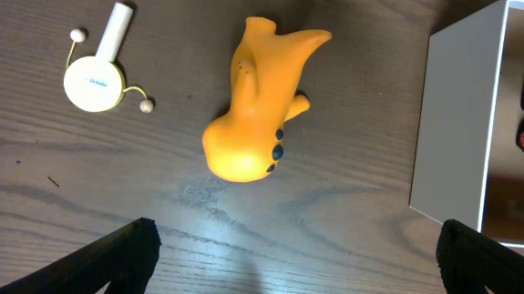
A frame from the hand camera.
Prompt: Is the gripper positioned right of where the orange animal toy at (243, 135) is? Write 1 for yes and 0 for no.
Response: 1

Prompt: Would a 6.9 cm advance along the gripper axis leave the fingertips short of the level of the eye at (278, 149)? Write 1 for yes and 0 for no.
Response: 1

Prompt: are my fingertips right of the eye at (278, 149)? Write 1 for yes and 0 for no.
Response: 1

